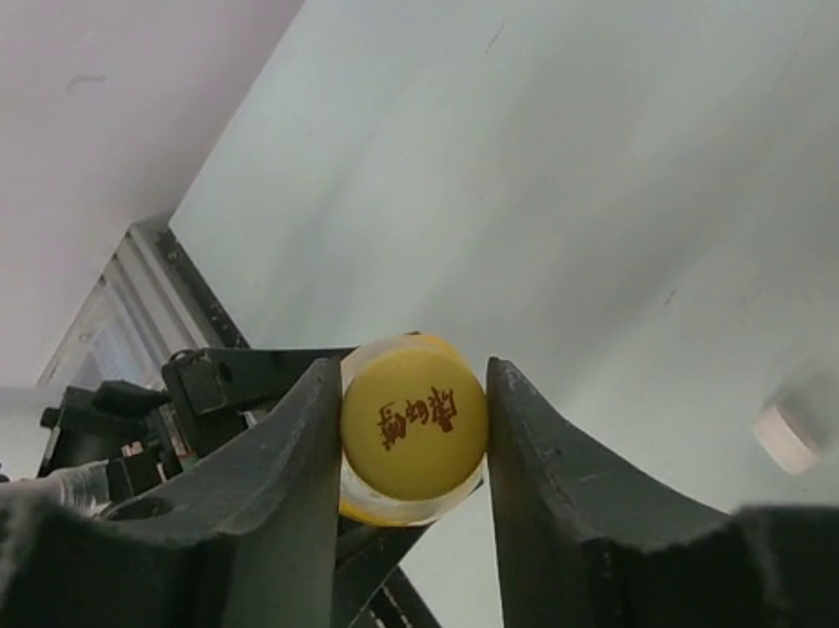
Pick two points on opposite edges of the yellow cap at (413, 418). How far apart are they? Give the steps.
True size ≈ 2.7 cm
Edge pixels: (399, 350), (429, 497)
Apparent size = √((429 - 399)² + (497 - 350)²) = 150 px
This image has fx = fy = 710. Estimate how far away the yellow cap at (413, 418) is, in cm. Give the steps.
Distance from the camera = focal length · true size / apparent size = 710 · 2.7 / 150 = 12.8 cm
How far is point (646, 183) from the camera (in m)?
0.412
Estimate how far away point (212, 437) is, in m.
0.245
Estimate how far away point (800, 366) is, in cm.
34.0
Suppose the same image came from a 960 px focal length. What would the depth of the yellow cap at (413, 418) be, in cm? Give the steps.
Distance from the camera = focal length · true size / apparent size = 960 · 2.7 / 150 = 17.3 cm
